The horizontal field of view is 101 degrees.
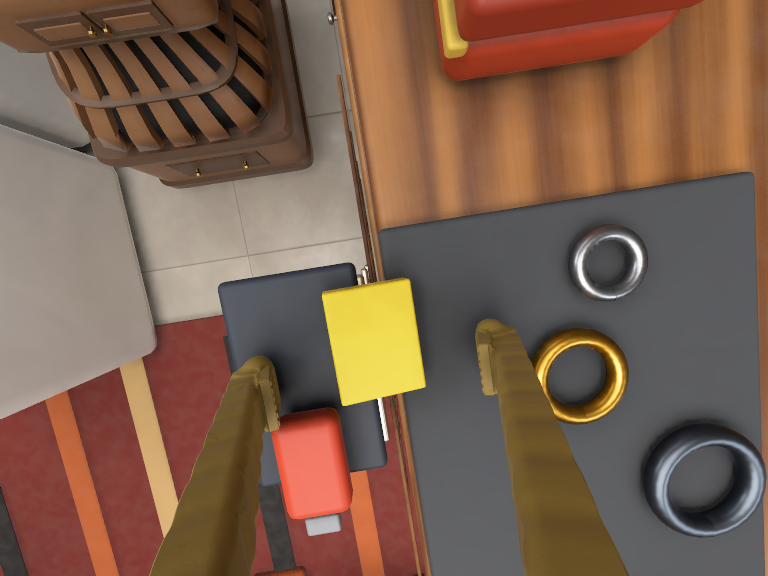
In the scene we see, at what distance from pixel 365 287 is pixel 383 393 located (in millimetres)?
74

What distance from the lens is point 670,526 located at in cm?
24.3

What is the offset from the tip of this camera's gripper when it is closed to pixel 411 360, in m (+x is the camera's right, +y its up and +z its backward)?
(0.024, 0.005, 0.010)

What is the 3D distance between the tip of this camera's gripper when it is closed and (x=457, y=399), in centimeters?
6.9

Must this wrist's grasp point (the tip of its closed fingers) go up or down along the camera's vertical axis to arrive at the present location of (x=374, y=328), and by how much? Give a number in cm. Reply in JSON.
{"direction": "up", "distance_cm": 2.8}

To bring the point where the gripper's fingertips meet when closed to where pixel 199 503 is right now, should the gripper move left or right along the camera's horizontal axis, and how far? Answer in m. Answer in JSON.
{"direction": "left", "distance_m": 0.050}

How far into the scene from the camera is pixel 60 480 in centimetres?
122.3

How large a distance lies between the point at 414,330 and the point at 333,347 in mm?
56

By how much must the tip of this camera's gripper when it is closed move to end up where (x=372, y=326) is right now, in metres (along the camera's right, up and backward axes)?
(-0.003, 0.029, 0.017)

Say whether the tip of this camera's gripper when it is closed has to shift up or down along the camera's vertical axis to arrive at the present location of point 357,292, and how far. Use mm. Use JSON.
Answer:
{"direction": "up", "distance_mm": 52}

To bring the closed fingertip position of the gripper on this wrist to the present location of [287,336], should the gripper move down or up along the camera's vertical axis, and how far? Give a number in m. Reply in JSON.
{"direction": "up", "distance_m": 0.020}

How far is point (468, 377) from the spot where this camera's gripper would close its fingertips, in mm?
71

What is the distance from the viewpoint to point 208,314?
1187 mm

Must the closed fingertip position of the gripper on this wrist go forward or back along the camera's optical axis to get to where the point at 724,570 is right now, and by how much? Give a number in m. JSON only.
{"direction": "forward", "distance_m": 0.036}

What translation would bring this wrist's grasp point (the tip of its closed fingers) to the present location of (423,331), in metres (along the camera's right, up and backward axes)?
(0.034, 0.022, -0.007)

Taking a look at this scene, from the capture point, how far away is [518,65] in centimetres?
20.8

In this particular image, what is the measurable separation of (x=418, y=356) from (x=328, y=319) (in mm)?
67

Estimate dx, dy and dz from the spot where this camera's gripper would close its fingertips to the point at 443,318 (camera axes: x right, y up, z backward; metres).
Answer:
(0.049, 0.032, -0.007)

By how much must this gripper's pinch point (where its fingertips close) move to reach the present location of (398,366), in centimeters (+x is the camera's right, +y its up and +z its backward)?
(1.5, 0.1, 1.1)

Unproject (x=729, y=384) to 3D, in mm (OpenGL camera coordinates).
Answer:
(269, -75, -246)
